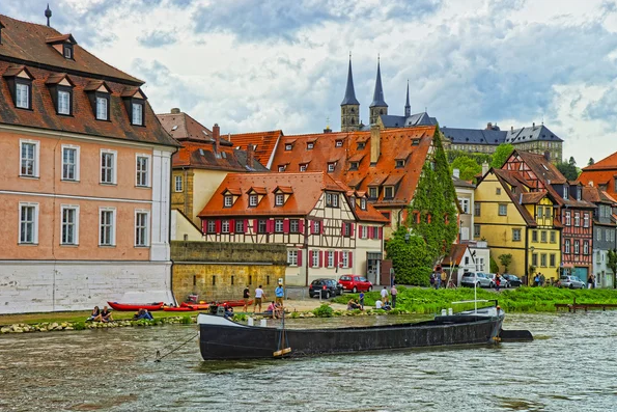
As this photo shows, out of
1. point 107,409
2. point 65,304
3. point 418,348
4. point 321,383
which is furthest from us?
point 65,304

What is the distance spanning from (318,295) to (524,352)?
24.8m

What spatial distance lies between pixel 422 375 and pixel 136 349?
1119cm

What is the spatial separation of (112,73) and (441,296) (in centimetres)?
2830

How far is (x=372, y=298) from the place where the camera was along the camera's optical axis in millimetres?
68812

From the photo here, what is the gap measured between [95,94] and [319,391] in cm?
2682

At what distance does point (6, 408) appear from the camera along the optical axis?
28.5 meters

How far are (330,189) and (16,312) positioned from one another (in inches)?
1253

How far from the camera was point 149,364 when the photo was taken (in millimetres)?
37058

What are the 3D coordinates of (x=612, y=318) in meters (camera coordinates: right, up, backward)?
(18.46, -6.80, -67.51)

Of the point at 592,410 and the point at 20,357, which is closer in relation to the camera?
the point at 592,410

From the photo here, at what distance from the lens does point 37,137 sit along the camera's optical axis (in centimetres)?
5109

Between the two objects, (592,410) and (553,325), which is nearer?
(592,410)

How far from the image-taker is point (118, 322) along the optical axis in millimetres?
49619

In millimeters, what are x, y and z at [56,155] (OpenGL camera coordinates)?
(-11820, 2383, -52121)

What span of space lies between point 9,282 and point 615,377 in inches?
1060

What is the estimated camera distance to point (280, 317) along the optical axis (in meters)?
54.8

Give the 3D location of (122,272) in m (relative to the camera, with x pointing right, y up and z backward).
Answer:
(-9.23, -3.30, -55.28)

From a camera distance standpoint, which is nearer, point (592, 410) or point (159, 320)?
point (592, 410)

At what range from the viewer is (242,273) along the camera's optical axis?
62309 mm

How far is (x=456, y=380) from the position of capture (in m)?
35.4

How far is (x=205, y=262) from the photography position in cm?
5968

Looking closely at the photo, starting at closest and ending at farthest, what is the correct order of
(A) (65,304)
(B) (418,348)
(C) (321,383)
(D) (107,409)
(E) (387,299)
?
(D) (107,409) < (C) (321,383) < (B) (418,348) < (A) (65,304) < (E) (387,299)
